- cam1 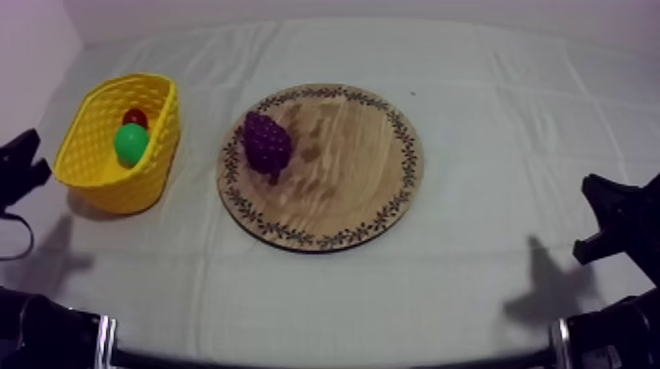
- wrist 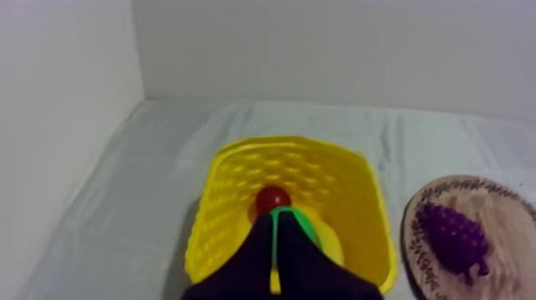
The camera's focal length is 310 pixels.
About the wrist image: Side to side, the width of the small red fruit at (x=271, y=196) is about 2 in.
